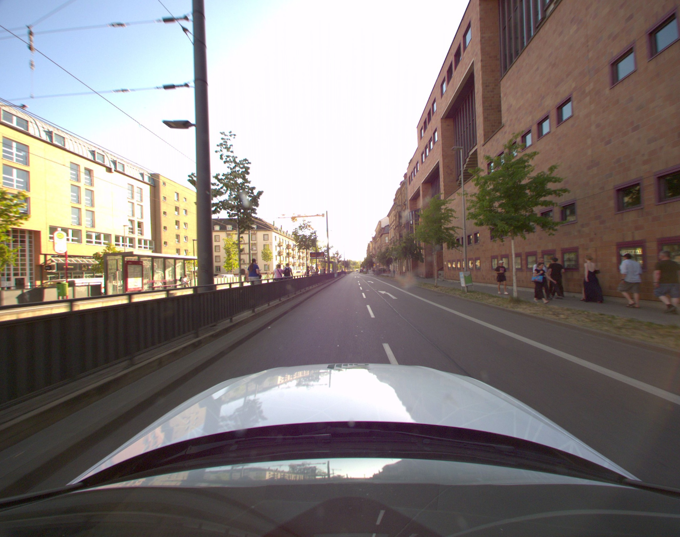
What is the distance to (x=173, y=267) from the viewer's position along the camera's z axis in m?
21.6

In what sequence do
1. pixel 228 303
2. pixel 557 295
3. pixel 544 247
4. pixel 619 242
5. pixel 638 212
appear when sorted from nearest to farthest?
pixel 228 303 < pixel 638 212 < pixel 619 242 < pixel 557 295 < pixel 544 247

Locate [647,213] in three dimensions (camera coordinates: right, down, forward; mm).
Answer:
(9525, -1679, 8008)

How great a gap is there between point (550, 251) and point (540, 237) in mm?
895

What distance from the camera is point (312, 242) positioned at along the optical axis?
2142 centimetres

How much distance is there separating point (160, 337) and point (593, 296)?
43.2ft

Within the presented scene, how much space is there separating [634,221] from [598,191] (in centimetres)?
179

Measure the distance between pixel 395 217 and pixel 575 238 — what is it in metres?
42.0

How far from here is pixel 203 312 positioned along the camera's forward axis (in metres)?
5.10

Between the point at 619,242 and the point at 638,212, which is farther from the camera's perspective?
the point at 619,242

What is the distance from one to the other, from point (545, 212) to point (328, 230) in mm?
26514

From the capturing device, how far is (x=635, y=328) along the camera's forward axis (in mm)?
5888

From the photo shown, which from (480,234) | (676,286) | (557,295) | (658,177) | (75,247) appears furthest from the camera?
(75,247)

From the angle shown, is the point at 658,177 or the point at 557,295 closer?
the point at 658,177

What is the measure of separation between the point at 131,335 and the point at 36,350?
1.03m

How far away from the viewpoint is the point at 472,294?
45.6 ft

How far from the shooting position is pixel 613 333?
5587 mm

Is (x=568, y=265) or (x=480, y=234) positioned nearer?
(x=568, y=265)

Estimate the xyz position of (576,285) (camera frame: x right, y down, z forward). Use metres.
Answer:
(9.76, 0.78, 10.72)

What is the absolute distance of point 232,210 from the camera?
833 centimetres

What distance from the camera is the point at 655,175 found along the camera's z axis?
775 cm

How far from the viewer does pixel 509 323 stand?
23.4ft

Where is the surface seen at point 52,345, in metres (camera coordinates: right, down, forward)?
(-2.91, 0.78, 2.53)
